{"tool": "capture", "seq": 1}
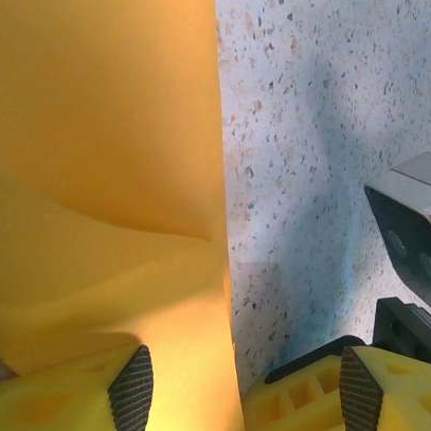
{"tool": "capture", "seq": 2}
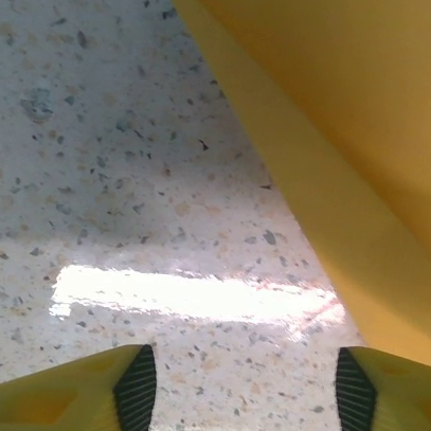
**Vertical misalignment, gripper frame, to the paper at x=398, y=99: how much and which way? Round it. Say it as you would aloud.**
up: five centimetres

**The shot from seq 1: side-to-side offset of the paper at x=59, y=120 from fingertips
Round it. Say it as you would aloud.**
left: three centimetres

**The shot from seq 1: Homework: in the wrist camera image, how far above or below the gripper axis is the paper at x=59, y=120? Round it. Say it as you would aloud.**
up: five centimetres

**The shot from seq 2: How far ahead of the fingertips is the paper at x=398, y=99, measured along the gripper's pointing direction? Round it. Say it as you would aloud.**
five centimetres

